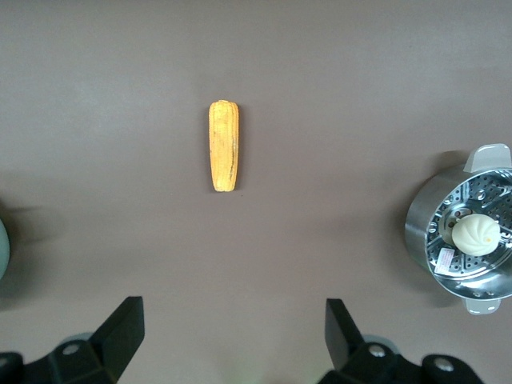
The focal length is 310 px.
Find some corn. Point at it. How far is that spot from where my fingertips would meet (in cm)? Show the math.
Where the fingertips would meet: pixel (237, 305), depth ≈ 16.4 cm
Corn: pixel (222, 111), depth ≈ 50.6 cm
Ahead = object depth − fingertip depth = 50.6 − 16.4 = 34.2 cm
Right of the fingertips ≈ -4.7 cm
Down from the fingertips ≈ -19.3 cm
Straight-line distance = √(ahead² + right² + down²) = √(34.2² + (-4.7)² + (-19.3)²) = 39.6 cm
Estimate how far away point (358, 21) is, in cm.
51.9
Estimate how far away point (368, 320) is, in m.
0.642
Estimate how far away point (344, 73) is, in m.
0.537
